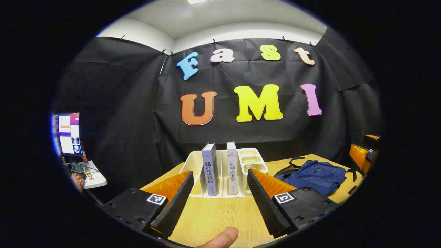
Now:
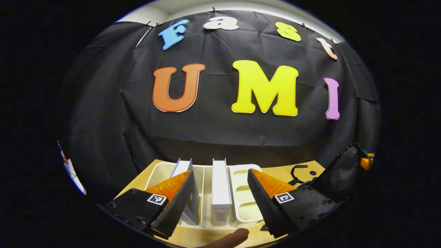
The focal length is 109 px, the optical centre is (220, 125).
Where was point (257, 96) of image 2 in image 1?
[252, 110]
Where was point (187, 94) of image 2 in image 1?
[207, 112]
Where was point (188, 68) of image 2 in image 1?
[205, 94]
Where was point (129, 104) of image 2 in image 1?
[161, 120]
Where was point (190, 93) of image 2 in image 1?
[208, 112]
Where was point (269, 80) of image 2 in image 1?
[258, 97]
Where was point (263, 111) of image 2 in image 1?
[257, 118]
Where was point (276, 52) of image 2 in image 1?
[262, 75]
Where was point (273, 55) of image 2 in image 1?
[259, 78]
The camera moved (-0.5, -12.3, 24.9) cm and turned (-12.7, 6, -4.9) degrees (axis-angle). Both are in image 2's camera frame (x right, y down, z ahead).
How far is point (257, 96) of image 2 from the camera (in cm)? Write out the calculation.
Match in image 1: (252, 110)
Lens distortion: too large to triangulate
Depth: about 46.5 cm
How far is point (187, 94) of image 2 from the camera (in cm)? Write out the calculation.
Match in image 1: (207, 112)
Lens distortion: too large to triangulate
Depth: about 48.9 cm
